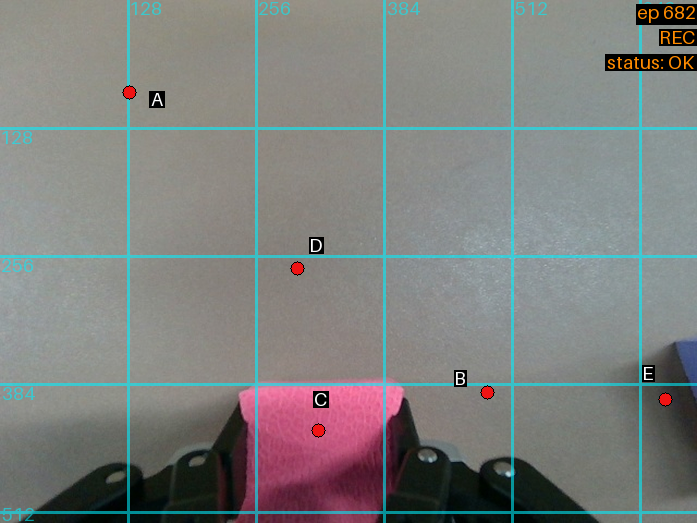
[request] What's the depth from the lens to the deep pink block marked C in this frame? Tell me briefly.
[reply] Depth: 5.7 inches.
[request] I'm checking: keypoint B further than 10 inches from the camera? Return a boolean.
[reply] False
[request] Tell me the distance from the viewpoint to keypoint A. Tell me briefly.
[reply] Maybe 9.0 inches.
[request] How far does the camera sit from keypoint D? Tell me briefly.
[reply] Maybe 8.3 inches.
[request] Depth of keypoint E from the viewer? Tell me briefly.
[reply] About 7.9 inches.
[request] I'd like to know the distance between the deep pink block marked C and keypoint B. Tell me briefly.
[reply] It comes to 3.7 inches.
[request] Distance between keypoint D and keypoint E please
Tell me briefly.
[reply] Best guess: 7.5 inches.
